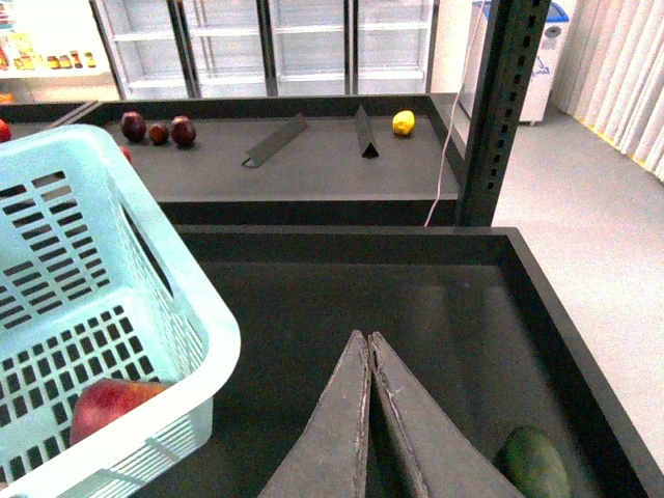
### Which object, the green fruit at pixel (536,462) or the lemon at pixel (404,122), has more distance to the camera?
lemon

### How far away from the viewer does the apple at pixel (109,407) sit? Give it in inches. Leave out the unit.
12.7

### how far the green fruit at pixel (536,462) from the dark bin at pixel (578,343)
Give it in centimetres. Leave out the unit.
17.8

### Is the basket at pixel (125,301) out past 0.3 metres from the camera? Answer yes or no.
yes

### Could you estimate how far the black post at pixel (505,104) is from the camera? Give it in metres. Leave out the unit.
0.628

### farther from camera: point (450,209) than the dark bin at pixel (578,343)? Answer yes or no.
yes

